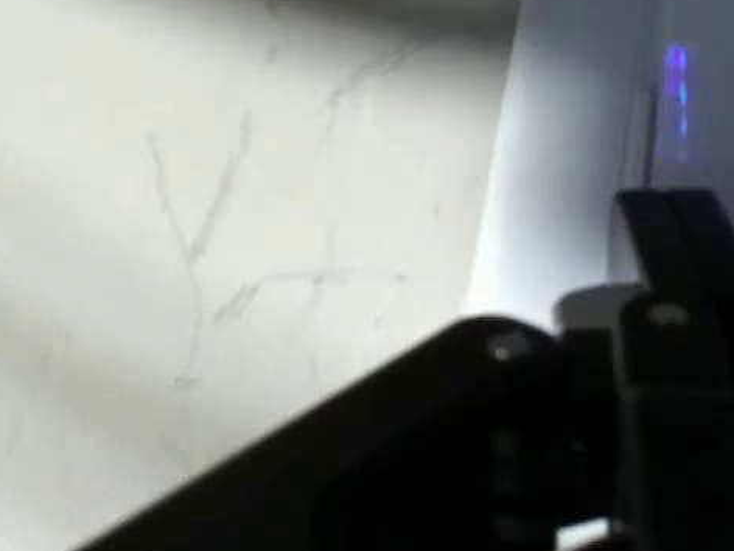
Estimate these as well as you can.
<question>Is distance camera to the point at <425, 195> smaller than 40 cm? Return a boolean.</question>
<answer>true</answer>
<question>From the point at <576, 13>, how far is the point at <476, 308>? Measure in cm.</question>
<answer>Just about 5.6 cm.</answer>
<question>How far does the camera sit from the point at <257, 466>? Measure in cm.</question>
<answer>Estimated at 10.4 cm.</answer>
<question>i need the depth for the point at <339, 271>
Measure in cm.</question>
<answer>Around 20.3 cm.</answer>
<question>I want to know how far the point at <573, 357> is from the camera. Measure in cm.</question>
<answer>Maybe 12.8 cm.</answer>
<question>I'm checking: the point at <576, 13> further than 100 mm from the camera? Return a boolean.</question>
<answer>true</answer>
